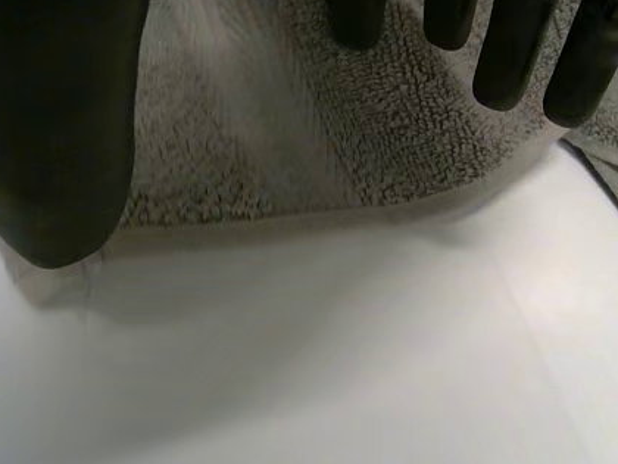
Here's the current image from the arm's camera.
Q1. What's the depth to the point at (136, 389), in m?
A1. 0.13 m

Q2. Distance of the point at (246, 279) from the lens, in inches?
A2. 6 in

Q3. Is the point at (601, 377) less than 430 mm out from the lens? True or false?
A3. true

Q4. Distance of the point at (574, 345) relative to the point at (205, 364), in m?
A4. 0.13 m

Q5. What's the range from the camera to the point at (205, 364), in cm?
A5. 14 cm

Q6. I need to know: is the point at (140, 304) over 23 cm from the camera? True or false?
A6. false

